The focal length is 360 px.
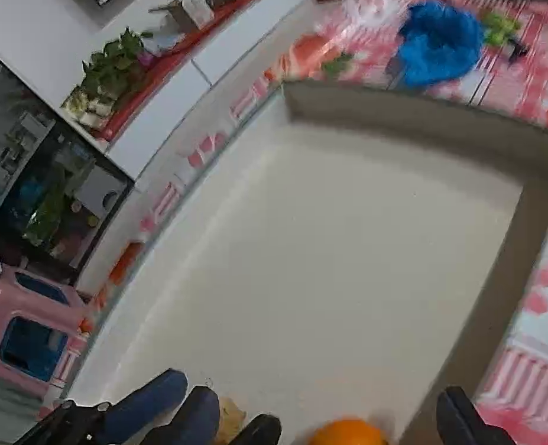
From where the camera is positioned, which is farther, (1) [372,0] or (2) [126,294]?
(1) [372,0]

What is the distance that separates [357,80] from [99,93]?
148.3cm

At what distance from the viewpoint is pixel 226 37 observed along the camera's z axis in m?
1.574

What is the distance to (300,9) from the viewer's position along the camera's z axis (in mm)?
1849

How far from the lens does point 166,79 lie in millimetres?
1430

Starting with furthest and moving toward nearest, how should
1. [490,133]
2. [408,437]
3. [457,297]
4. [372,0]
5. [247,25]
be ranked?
[247,25], [372,0], [490,133], [457,297], [408,437]

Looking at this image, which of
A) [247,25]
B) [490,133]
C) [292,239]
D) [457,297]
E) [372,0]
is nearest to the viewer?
[457,297]

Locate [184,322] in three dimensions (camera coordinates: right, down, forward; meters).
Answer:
(-0.058, 0.061, 0.222)

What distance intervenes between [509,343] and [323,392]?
89mm

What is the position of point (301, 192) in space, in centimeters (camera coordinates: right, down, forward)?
(1.7, -2.0, 23.5)

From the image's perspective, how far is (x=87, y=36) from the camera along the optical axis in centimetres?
133.3

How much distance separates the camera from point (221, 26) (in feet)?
5.028

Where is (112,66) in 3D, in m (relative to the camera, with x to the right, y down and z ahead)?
(-0.695, -0.687, 1.354)

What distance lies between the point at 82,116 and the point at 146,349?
1.430m

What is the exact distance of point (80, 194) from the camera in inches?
52.11

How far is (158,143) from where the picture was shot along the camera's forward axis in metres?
1.507

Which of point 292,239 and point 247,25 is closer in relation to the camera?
point 292,239

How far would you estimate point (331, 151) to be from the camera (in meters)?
0.243

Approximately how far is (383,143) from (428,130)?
0.031 meters

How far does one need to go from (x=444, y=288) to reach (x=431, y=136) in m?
0.100

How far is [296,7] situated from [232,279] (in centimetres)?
204.2

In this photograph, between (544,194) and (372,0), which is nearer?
(544,194)

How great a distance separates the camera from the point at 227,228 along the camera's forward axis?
250mm
